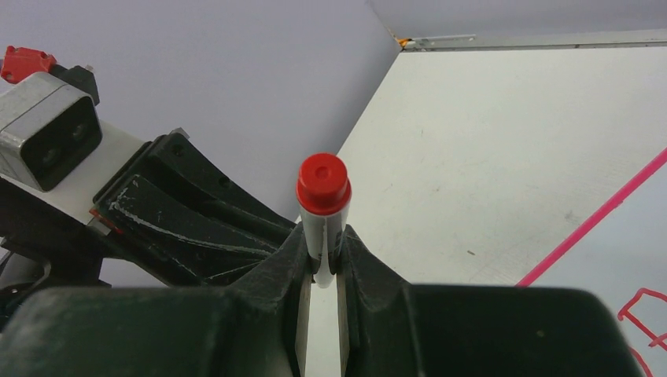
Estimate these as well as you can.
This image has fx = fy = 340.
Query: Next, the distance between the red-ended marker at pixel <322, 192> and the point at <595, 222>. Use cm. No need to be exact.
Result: approximately 45 cm
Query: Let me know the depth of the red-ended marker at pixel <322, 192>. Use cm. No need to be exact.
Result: approximately 8 cm
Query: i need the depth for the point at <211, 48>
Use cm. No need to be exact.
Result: approximately 62 cm
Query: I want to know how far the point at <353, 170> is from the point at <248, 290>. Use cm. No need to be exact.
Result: approximately 66 cm
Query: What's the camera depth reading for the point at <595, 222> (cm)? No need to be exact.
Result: approximately 40 cm
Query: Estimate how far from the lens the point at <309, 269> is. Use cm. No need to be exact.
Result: approximately 12 cm
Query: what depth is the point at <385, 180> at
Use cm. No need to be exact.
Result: approximately 65 cm
